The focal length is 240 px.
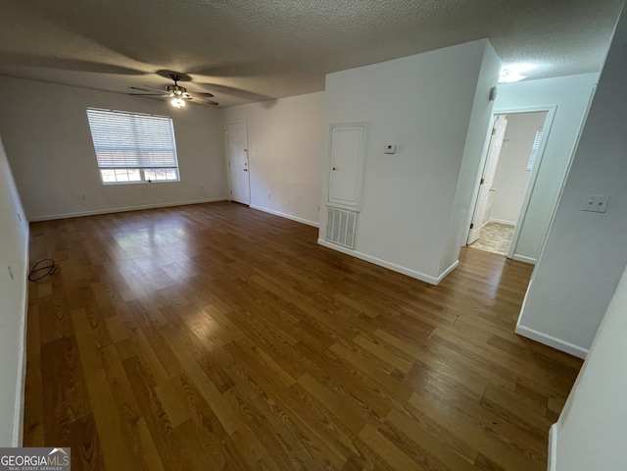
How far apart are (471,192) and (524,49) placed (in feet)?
4.80

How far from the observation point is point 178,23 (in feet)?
7.01

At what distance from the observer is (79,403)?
1.37 m

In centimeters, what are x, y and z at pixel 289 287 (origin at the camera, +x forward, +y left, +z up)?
(268, 27, -57)

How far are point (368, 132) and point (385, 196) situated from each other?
0.83 m

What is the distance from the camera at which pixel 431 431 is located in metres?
1.31

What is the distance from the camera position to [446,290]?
8.98ft

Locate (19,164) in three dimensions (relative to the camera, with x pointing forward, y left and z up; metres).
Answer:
(4.24, 5.19, 1.25)

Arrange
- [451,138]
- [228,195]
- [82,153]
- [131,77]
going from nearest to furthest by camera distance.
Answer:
[451,138] < [131,77] < [82,153] < [228,195]

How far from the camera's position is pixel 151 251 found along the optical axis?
3420 mm

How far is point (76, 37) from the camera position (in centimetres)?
245

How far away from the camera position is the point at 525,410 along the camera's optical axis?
4.71 ft

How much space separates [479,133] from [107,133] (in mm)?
6660

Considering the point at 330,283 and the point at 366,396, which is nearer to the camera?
the point at 366,396

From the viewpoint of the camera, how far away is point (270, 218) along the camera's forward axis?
548 cm

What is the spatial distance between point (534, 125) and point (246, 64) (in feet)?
19.2

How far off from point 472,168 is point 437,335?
1.99 meters

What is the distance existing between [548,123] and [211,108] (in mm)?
6780

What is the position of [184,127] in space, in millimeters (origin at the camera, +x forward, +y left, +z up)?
(5992, 3210, 2698)

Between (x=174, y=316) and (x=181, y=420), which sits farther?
(x=174, y=316)

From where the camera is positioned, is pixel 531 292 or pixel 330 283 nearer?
pixel 531 292

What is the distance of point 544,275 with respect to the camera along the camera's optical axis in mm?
1927

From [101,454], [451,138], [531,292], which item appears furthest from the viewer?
[451,138]
